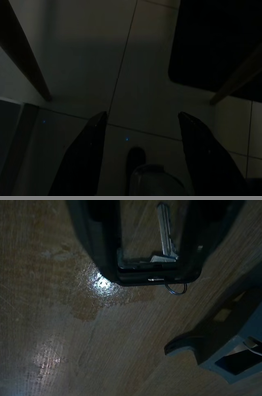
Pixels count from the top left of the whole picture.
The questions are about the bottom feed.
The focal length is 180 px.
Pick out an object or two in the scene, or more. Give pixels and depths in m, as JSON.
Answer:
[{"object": "silver key", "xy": [166, 233], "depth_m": 0.123}]

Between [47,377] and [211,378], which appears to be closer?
[47,377]

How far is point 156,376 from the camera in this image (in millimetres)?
238

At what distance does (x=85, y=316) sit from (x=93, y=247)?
0.101 m

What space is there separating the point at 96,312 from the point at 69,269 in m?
0.047

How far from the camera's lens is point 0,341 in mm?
173

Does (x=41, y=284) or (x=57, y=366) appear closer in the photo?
(x=41, y=284)

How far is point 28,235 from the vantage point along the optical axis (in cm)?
11.7

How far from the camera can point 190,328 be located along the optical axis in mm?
186

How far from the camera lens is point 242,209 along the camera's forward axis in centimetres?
11.9

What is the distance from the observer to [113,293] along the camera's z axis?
151 millimetres

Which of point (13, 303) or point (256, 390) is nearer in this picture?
point (13, 303)

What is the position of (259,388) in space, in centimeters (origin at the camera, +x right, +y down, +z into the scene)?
(21.7, 15.4, 29.5)

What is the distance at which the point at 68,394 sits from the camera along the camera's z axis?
0.246m

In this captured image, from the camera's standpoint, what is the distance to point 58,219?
11.2 centimetres

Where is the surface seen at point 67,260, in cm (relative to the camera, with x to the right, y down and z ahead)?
(-4.6, -2.7, 13.0)

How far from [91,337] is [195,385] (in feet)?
0.618

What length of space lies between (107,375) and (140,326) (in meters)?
0.094
